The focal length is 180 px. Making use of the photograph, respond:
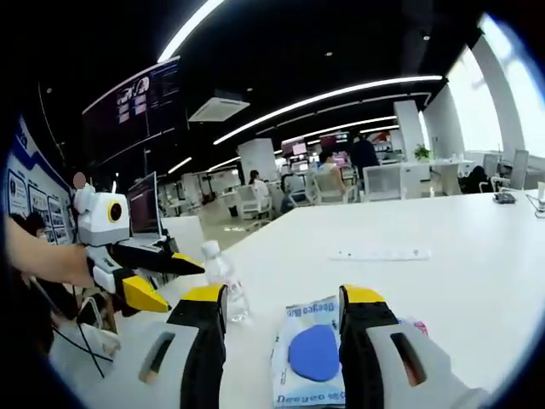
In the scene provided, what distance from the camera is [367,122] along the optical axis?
482.9 cm

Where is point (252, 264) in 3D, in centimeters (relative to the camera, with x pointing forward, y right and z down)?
(56.3, -9.3, 18.6)

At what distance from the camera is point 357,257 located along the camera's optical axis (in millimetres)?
455

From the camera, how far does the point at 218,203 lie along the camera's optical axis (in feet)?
16.65

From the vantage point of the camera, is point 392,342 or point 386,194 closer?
point 392,342

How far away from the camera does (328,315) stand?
26.9 centimetres

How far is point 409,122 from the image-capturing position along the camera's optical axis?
3819 millimetres

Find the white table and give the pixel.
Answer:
[477, 256]

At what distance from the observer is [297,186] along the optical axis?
3377 millimetres

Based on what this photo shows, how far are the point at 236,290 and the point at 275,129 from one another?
577.0 centimetres

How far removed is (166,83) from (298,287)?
2.712ft

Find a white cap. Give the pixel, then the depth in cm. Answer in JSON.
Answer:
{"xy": [210, 249], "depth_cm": 29.1}

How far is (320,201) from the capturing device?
2.69 m

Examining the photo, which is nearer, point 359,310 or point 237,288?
point 359,310

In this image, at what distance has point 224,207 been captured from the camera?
5000 mm

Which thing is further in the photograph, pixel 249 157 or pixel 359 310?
pixel 249 157

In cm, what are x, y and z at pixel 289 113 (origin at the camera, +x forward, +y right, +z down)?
(486.8, 27.0, -281.6)

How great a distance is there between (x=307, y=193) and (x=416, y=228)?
272.7 centimetres

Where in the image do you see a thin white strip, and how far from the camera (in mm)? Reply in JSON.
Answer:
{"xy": [381, 253], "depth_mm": 433}

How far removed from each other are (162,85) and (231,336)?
2.716ft
